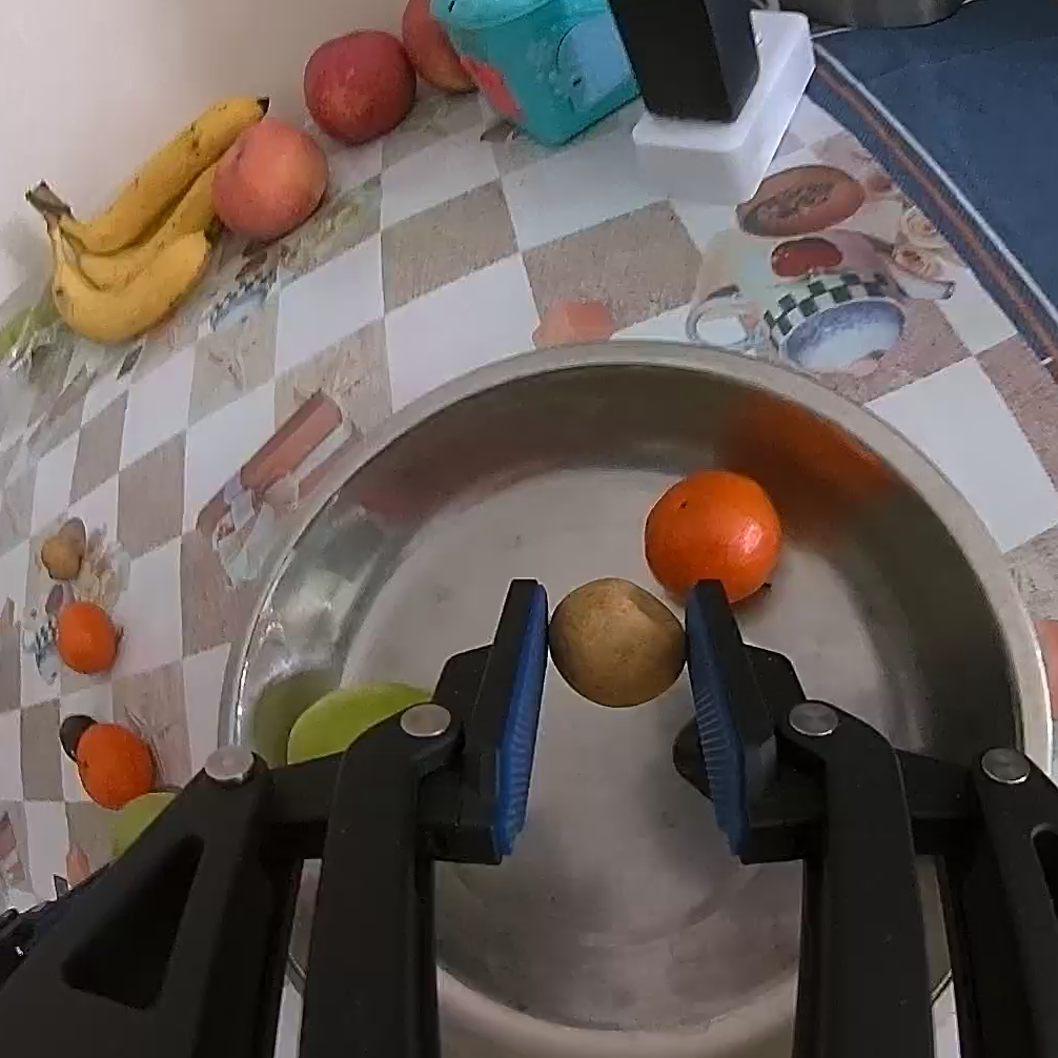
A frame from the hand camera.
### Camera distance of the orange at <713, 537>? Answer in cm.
15.5 centimetres.

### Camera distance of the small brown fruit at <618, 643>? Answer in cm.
11.0 centimetres.

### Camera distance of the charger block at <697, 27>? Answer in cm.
18.6 centimetres.

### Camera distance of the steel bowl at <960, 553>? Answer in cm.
13.3 centimetres.

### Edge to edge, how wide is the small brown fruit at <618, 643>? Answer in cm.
2.3 centimetres.

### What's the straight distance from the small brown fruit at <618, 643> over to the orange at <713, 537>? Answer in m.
0.052 metres.

